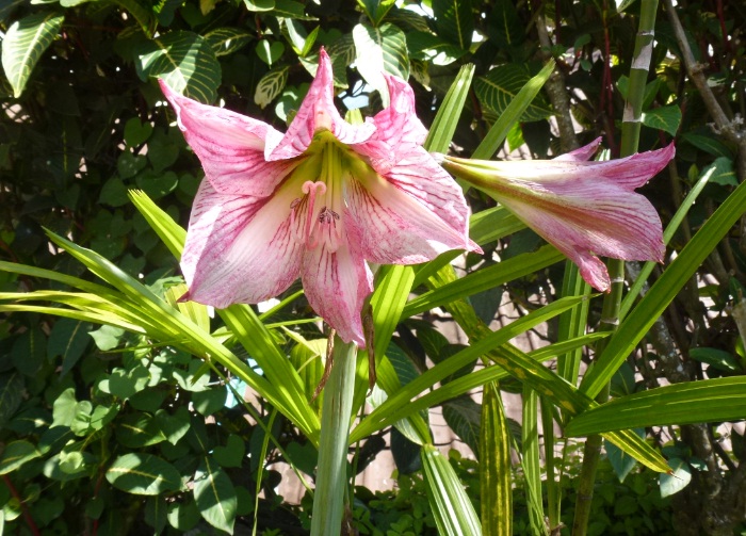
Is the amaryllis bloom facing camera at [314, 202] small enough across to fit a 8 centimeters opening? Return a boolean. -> false
